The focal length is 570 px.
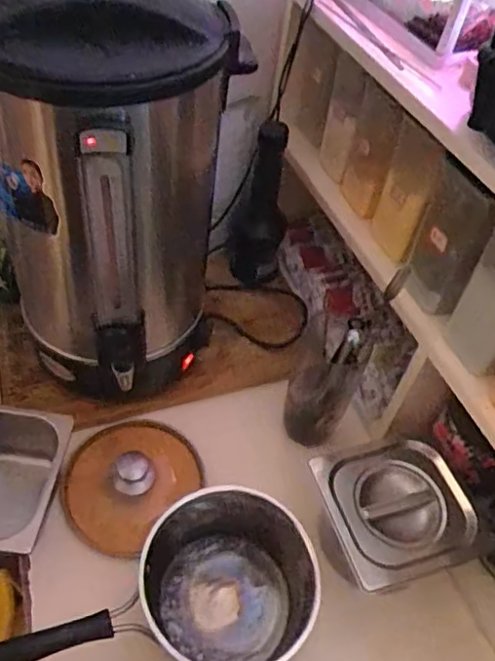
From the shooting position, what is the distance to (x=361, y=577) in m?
0.637

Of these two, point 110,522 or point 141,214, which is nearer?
point 141,214

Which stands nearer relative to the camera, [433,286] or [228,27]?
[228,27]

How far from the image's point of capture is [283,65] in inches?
32.20

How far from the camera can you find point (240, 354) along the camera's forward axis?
923 millimetres

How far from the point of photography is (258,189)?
0.907 m

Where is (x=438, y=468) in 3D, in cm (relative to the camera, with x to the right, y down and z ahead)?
(22.9, 16.5, 71.5)

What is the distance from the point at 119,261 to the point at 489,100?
371 millimetres

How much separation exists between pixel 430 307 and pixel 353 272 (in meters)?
0.276

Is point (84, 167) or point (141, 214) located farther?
point (141, 214)

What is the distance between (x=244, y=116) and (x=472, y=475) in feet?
2.001

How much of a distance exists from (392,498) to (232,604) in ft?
0.748

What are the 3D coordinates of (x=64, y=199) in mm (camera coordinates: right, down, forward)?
(-179, -129, 545)

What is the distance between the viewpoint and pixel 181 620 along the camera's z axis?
68.8 cm

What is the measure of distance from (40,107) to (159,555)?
1.809 ft

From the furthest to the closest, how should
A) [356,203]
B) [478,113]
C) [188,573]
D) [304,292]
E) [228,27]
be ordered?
[304,292], [356,203], [188,573], [228,27], [478,113]

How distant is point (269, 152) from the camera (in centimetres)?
88.5

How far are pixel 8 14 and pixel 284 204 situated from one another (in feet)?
2.236

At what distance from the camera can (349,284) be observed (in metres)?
0.970

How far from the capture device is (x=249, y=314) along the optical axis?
98.3 cm

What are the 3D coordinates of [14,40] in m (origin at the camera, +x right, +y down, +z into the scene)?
(-0.218, -0.272, 0.511)

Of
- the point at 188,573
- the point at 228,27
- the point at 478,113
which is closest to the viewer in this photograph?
the point at 478,113

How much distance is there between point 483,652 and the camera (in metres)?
0.714
